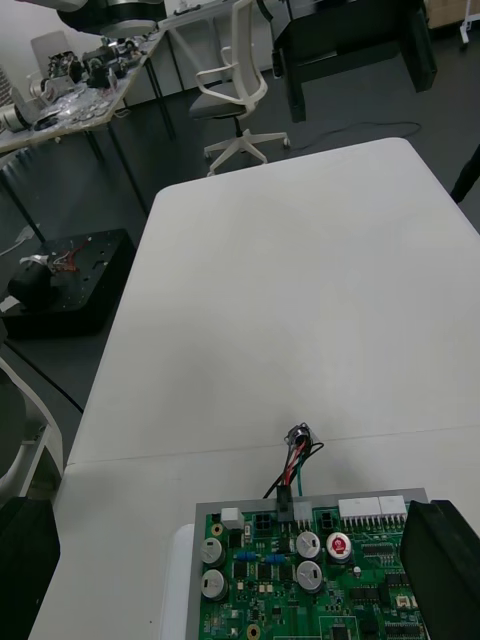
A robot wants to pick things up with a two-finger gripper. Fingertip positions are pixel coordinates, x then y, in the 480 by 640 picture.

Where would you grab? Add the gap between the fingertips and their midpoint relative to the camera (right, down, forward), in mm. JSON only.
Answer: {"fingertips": [[233, 543], [235, 498]], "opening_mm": 34, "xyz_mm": [0, 164, 321]}

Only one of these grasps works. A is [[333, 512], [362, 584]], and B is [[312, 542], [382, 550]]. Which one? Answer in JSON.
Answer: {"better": "A", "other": "blocked"}

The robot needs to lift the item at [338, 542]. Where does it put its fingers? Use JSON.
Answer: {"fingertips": [[335, 505], [349, 599]]}

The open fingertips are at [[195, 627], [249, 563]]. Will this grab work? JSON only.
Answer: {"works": true}

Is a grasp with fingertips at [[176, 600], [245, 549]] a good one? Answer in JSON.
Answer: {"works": false, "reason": "blocked"}

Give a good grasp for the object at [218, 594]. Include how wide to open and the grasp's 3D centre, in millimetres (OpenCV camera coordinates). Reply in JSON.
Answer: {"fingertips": [[209, 559], [225, 613]], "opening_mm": 37, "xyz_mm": [-13, 201, 295]}

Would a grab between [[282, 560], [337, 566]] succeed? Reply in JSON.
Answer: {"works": false, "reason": "blocked"}

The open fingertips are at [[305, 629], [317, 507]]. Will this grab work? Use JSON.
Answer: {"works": true}

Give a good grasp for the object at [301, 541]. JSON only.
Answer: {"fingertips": [[306, 513], [312, 622]]}

